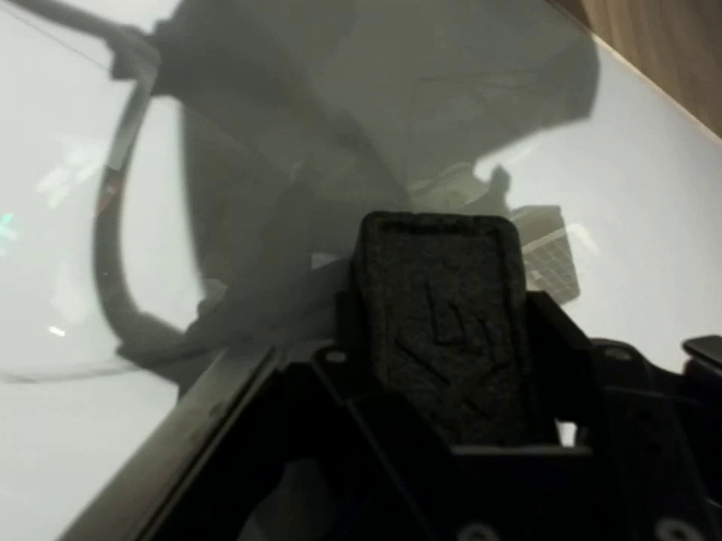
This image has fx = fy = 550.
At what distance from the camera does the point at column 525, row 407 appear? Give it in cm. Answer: 14.1 centimeters
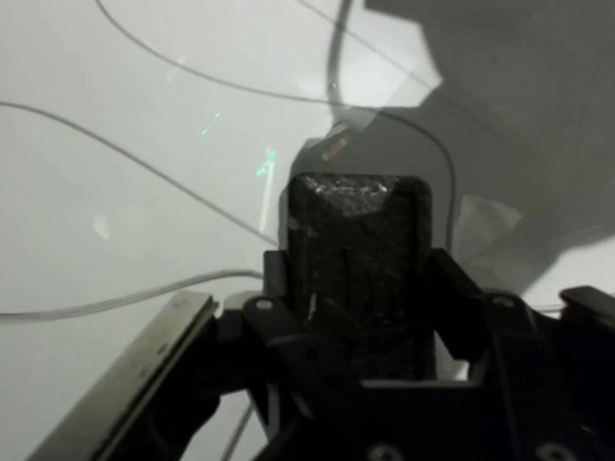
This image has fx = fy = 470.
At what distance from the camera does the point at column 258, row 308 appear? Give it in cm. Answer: 12.0 centimeters
